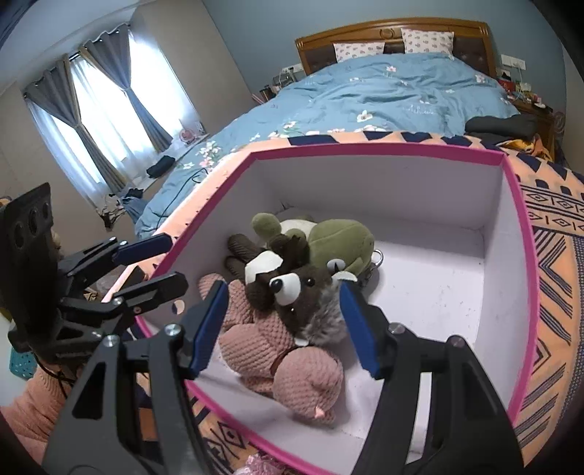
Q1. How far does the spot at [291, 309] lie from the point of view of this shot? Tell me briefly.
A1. Close to 16.7 centimetres.

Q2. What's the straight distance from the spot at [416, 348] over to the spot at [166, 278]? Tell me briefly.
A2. About 13.4 centimetres, straight-line.

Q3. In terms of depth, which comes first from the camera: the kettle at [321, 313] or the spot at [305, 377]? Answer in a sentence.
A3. This image doesn't seem to have a kettle in it.

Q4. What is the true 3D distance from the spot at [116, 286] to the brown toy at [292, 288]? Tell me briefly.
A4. Somewhere around 49.3 centimetres.

